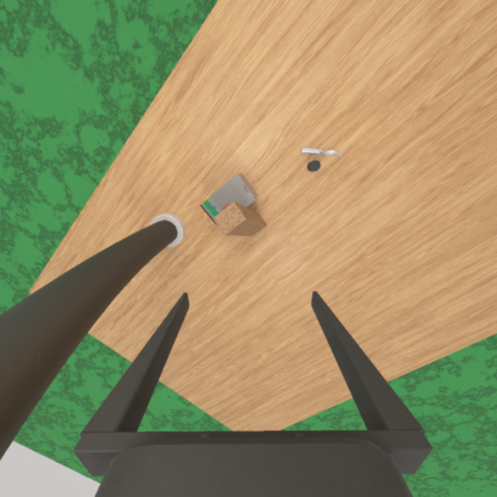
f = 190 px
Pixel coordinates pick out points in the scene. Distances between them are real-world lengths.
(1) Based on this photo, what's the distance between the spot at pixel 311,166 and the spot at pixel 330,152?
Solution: 0.057 m
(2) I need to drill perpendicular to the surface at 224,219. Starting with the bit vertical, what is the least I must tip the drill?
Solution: 22 degrees
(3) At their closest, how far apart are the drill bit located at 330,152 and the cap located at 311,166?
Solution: 0.012 m
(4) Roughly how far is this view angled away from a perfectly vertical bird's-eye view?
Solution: 22 degrees
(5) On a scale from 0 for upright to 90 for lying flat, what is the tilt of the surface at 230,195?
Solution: 90 degrees
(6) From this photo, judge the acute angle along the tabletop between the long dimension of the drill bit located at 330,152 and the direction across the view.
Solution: 6 degrees
